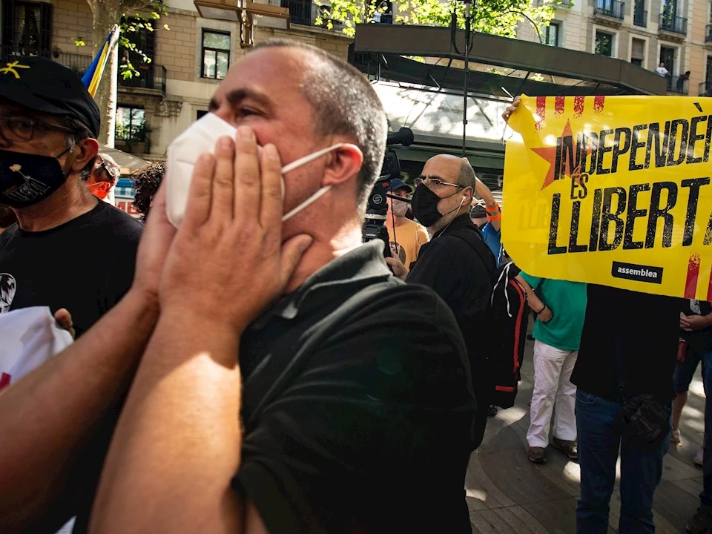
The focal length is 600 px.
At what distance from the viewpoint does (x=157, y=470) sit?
2.66ft

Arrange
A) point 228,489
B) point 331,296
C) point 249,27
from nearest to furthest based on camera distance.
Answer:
point 228,489
point 331,296
point 249,27

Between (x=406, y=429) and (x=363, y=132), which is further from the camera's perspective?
(x=363, y=132)

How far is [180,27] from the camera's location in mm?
24214

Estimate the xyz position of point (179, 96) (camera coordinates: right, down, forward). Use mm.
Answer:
(-6891, -6690, 24184)

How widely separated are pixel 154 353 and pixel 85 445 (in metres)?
0.27

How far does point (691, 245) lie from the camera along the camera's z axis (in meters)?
2.72

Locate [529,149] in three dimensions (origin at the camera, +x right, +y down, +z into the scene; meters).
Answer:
(0.91, -0.62, 3.11)

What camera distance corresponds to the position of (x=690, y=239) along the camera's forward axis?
273 centimetres

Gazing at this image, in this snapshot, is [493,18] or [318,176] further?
[493,18]

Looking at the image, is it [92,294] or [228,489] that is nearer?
[228,489]

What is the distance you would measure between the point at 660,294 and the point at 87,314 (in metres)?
2.46

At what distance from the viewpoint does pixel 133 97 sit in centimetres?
2363

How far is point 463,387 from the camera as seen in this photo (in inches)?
40.4

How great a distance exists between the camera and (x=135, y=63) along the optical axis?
78.7 feet

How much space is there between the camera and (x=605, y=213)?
293 cm

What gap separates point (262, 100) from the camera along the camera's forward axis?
1104 millimetres

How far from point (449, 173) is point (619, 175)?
1088 mm

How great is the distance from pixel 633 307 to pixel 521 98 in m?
1.24

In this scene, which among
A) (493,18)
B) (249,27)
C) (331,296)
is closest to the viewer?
(331,296)

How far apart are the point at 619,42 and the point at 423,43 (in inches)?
866

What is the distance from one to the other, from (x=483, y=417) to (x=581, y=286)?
2.38m

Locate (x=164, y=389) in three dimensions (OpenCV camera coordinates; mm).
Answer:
(-268, 172, 865)
